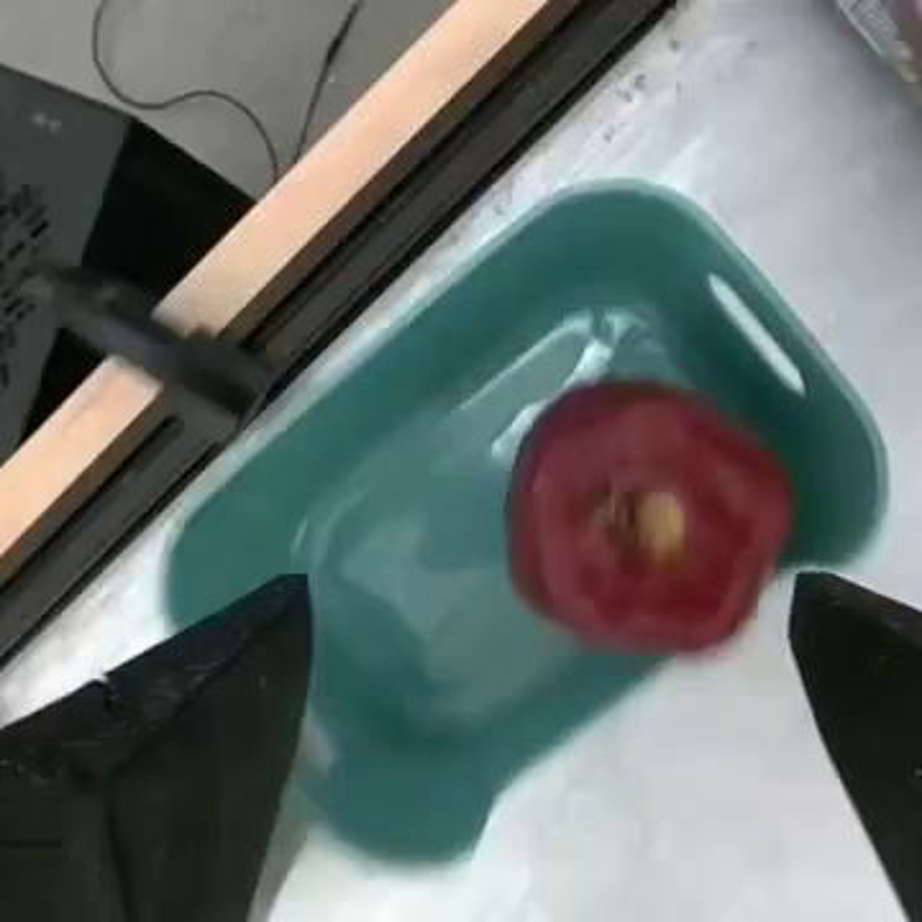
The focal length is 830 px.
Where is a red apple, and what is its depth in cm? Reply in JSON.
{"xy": [651, 490], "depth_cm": 15.7}
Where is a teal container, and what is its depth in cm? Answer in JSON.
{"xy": [610, 293], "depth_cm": 21.6}
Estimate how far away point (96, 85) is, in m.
0.994
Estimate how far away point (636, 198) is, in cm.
17.8
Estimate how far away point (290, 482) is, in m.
0.217
